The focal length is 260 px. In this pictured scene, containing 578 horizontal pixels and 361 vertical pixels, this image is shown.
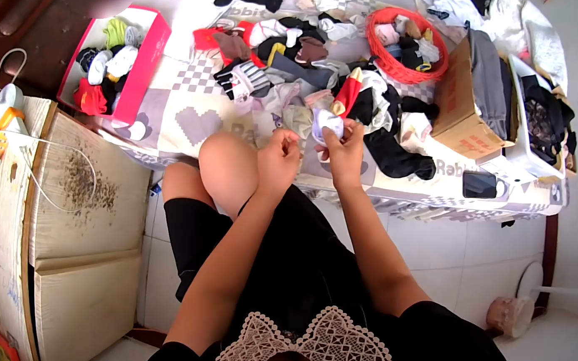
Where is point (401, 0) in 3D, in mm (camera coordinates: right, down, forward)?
(456, -684, 757)

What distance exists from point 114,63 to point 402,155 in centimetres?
75.5

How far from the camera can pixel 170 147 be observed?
1.964 ft

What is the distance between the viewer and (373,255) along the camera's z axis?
0.390 meters

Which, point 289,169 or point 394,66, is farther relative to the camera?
point 394,66

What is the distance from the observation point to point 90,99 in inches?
17.56

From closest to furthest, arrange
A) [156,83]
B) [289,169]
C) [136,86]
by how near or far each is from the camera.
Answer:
1. [289,169]
2. [136,86]
3. [156,83]

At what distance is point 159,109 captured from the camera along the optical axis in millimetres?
590

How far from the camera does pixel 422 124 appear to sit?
0.643m

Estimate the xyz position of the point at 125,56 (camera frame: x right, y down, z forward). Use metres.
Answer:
(-0.386, -0.280, 0.463)

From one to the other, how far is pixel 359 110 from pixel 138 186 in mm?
780

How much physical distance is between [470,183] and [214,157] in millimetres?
1008

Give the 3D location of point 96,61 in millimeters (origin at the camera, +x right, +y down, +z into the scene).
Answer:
(-462, -270, 440)

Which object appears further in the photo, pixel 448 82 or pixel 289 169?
pixel 448 82

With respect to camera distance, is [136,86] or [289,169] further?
[136,86]

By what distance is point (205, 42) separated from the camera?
0.609m

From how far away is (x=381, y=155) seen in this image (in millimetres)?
620

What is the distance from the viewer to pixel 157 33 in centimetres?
51.2

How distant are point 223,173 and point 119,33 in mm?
507

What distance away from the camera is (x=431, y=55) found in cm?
62.7

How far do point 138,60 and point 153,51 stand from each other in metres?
0.064

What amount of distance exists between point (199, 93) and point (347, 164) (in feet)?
1.400

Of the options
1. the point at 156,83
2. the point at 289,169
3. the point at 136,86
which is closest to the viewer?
the point at 289,169
